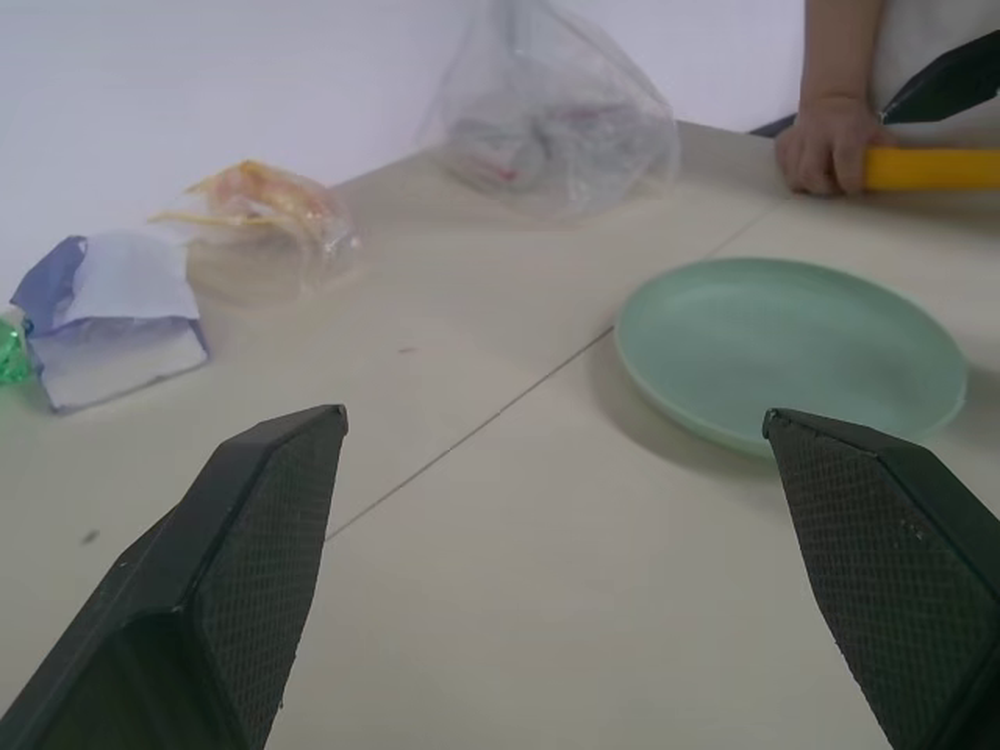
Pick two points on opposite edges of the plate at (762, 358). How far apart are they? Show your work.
Actual size ≈ 18.9 cm
Edges: (621, 358), (964, 358)
Apparent size = 964 - 621 = 343 px
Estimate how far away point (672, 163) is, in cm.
57.5
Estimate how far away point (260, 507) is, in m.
0.07
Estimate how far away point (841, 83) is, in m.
0.61
